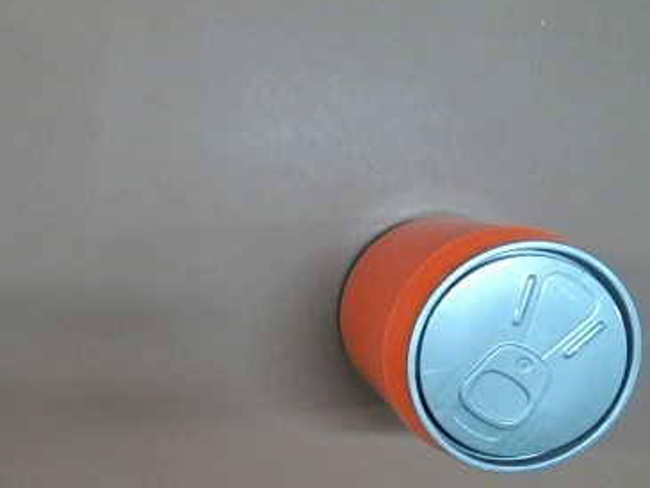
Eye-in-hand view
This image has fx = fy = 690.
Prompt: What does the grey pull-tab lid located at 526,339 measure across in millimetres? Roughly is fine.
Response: 161

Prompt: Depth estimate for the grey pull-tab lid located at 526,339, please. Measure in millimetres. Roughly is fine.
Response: 469

